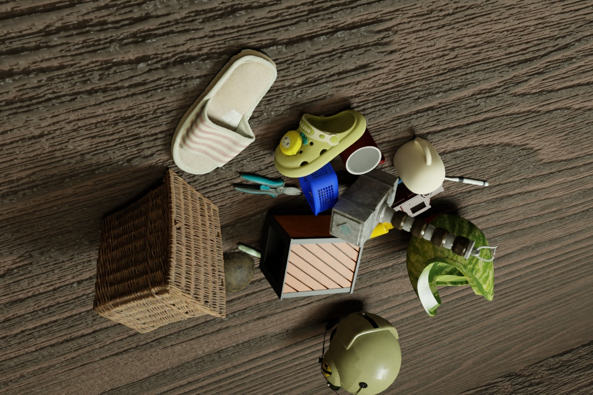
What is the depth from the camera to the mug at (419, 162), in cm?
108.9
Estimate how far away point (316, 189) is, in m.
0.988
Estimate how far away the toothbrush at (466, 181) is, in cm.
126.2
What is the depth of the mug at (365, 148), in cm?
99.5
